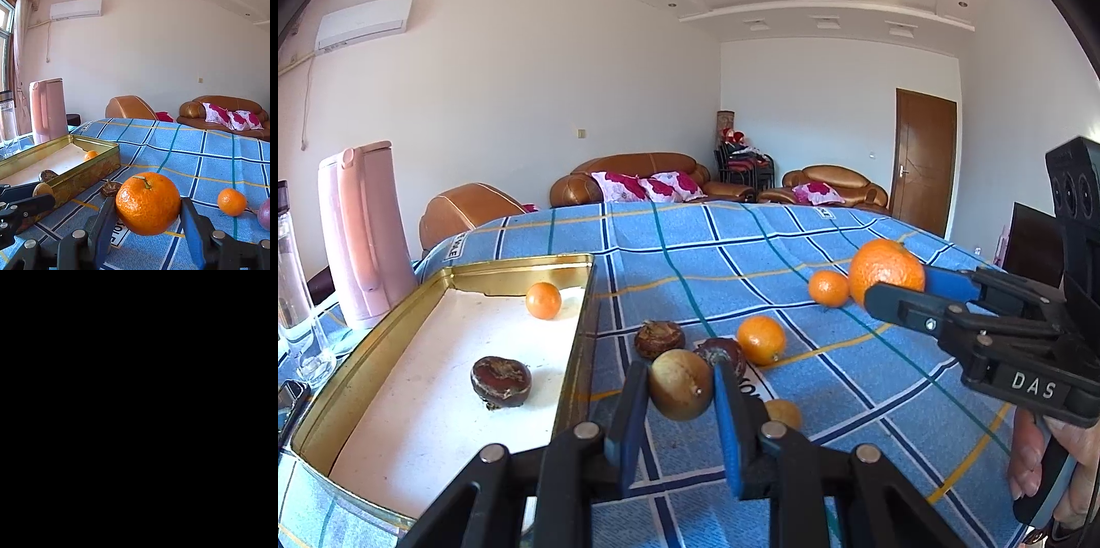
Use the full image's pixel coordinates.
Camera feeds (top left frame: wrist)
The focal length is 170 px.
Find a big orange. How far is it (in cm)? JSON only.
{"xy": [148, 203], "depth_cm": 9.9}
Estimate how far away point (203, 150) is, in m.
0.393
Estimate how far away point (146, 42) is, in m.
2.194
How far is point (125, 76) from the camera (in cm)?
234.8
